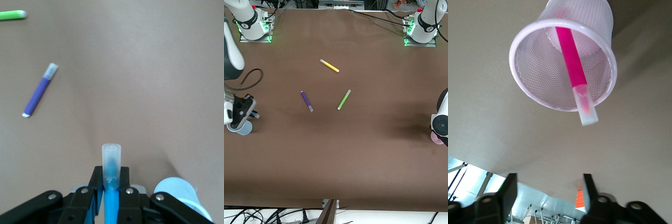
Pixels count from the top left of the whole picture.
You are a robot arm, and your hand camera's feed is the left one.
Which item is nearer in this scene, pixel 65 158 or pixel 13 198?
pixel 65 158

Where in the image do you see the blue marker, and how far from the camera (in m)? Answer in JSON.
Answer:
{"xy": [111, 187], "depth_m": 0.147}

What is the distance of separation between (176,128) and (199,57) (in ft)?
0.466

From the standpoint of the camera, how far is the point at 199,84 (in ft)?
1.079

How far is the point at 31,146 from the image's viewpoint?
1.362 feet

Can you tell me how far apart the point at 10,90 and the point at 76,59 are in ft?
0.576

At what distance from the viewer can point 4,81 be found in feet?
1.432

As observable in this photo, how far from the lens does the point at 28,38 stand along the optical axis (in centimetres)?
42.3

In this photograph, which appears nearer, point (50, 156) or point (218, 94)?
point (218, 94)

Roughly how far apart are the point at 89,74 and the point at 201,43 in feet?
0.751

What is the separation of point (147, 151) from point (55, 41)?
1.006ft

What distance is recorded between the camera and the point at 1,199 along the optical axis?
43.2 centimetres

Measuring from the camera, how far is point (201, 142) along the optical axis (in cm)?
32.6

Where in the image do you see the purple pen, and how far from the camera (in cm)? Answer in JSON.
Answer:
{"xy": [39, 96], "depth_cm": 40.5}

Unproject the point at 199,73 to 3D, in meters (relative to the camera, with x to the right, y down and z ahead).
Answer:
(0.165, -0.073, 0.330)

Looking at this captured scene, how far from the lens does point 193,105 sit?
0.331 m

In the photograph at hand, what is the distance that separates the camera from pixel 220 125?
12.54 inches

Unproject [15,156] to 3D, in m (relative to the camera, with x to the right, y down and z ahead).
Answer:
(-0.219, 0.102, 0.425)
